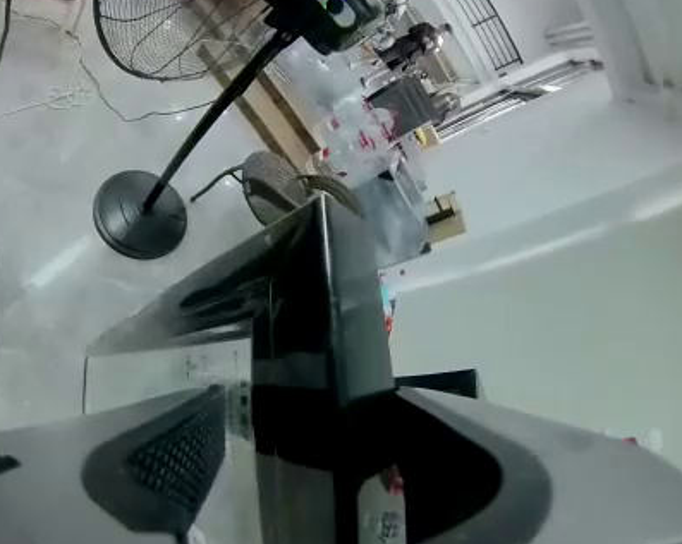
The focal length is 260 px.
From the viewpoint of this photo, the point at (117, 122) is 0.866 meters away.
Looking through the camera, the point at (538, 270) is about 1.155 meters away.
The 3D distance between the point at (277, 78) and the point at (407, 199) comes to 1.634 meters.
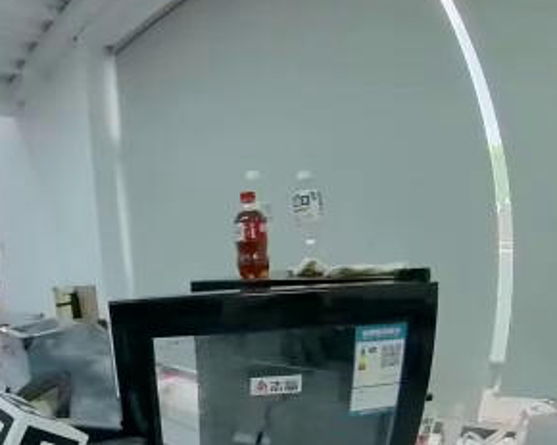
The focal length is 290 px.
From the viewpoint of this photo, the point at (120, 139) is 1.679 meters away.
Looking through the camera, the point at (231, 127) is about 1.372 meters away.
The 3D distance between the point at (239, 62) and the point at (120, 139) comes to 0.867 meters.
